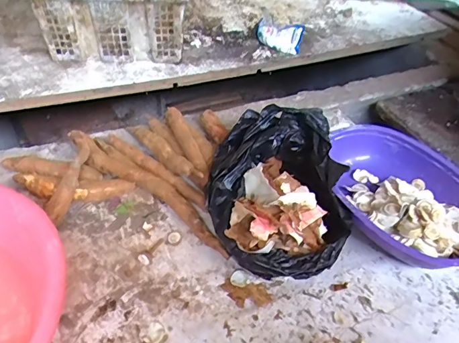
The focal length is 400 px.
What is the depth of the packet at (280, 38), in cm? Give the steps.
Edges: (256, 30), (302, 39)
True size: about 11.7 cm
Apparent size = sqrt((302 - 256)^2 + (39 - 30)^2) = 47 px
Depth = focal length * true size / apparent size = 400 * 11.7 / 47 = 99.6 cm
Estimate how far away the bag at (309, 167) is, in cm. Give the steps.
Edges: (270, 104), (270, 279)
True size: about 27.4 cm
Apparent size = 279 - 104 = 175 px
Depth = focal length * true size / apparent size = 400 * 27.4 / 175 = 62.6 cm
